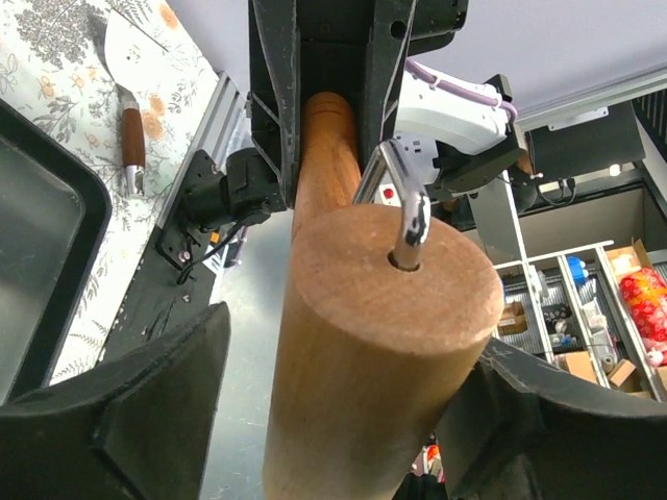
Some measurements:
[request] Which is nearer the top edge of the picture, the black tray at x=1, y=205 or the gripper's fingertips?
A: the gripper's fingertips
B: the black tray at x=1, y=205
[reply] B
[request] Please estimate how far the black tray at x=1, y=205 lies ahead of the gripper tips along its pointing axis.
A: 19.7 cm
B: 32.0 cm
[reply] A
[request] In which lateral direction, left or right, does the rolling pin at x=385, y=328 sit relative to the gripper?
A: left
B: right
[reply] B
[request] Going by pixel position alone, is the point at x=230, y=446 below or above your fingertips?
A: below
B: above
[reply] A
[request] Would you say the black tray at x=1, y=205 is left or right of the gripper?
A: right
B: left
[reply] B
